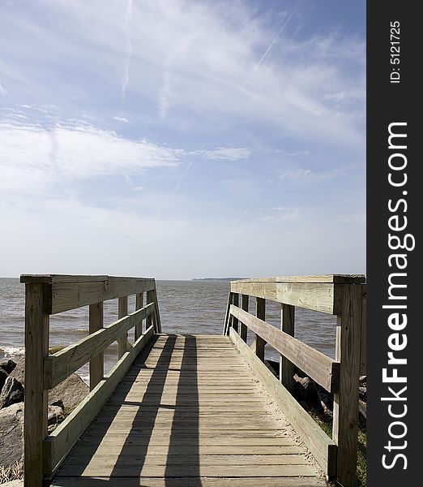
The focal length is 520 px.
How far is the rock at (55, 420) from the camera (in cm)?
550.4
